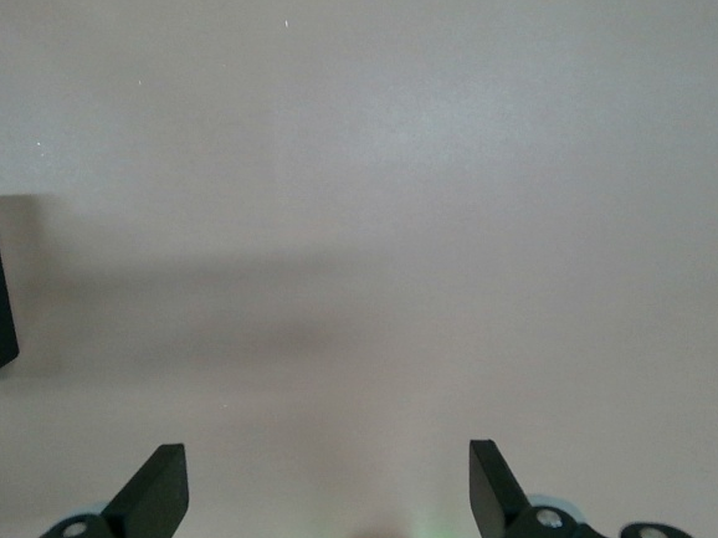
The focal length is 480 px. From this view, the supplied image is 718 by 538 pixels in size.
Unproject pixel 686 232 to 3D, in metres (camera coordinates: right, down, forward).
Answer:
(0.433, -0.048, 0.629)

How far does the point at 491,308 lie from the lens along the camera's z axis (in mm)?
654

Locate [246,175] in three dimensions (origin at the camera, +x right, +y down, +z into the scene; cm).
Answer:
(-14.6, -12.1, 62.5)

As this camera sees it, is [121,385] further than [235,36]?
Yes

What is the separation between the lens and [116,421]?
69.4 cm

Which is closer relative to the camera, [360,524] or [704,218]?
[704,218]

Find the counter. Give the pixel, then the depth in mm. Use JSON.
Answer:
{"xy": [396, 163], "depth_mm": 620}

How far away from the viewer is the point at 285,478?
70.7 centimetres

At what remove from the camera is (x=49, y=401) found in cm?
68.9

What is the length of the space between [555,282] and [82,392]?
68.3 centimetres

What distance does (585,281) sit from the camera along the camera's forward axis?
2.113ft

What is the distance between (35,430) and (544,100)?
2.768 ft

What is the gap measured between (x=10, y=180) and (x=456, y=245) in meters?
0.594

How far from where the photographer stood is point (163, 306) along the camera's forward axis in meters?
0.661

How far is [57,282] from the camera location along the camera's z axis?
2.152 ft

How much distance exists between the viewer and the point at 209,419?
0.691 metres

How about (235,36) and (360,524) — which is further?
(360,524)

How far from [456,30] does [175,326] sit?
53.3cm
